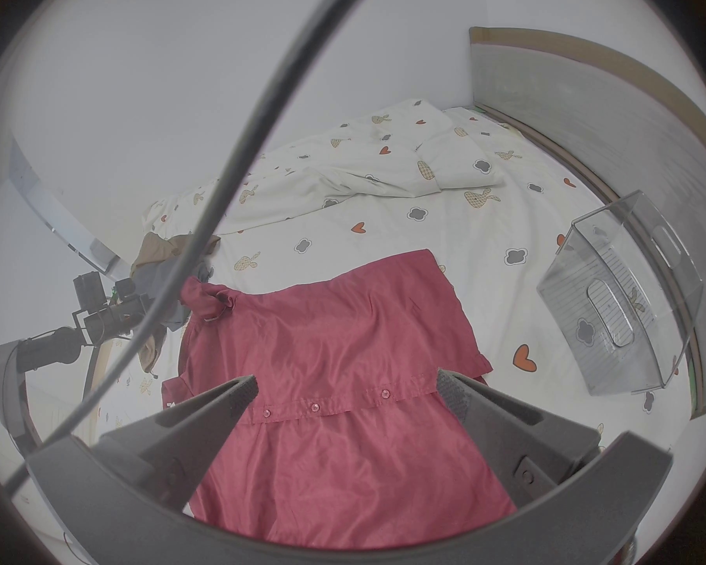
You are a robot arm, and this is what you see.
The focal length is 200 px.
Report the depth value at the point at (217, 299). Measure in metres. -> Estimated at 0.387 m.
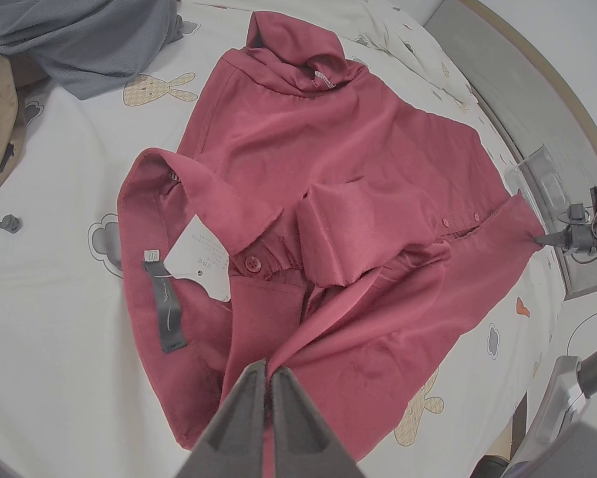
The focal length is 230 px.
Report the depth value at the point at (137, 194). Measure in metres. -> Estimated at 0.113 m.
